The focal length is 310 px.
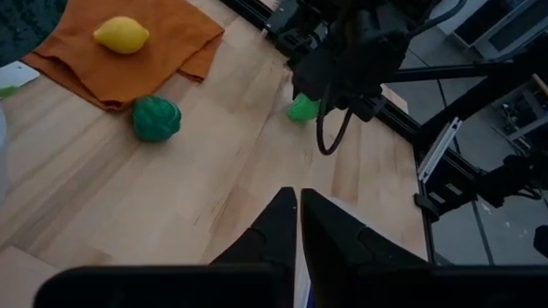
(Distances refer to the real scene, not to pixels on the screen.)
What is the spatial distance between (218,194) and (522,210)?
13.199 feet

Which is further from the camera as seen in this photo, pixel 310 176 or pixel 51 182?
pixel 310 176

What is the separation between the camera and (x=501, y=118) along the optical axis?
448.0 centimetres

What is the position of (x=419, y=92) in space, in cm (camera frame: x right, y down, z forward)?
(156.0, -66.3, 336.1)

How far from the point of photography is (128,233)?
27.7 cm

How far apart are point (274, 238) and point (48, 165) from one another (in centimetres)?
28.4

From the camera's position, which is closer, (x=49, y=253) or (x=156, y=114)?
(x=49, y=253)

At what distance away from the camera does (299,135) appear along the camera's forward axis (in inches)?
19.54

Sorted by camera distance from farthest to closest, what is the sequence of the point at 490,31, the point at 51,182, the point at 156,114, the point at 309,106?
1. the point at 490,31
2. the point at 309,106
3. the point at 156,114
4. the point at 51,182

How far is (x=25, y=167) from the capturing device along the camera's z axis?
0.260m

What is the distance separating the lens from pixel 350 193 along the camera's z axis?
0.485 m

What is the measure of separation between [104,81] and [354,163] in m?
0.392

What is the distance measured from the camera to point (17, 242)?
230 mm

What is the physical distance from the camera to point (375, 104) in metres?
0.424

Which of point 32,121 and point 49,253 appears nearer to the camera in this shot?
point 49,253

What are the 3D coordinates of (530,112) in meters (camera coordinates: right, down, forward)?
(3.335, -0.540, 4.069)

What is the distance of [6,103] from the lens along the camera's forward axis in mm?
280

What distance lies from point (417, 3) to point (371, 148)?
307mm

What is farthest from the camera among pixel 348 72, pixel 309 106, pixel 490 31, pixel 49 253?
pixel 490 31

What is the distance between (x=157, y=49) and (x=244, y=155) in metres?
0.185

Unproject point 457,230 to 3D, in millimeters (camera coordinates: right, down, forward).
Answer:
(1372, 569, 2336)

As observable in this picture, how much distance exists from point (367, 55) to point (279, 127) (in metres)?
0.191

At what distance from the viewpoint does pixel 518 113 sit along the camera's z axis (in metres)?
4.237
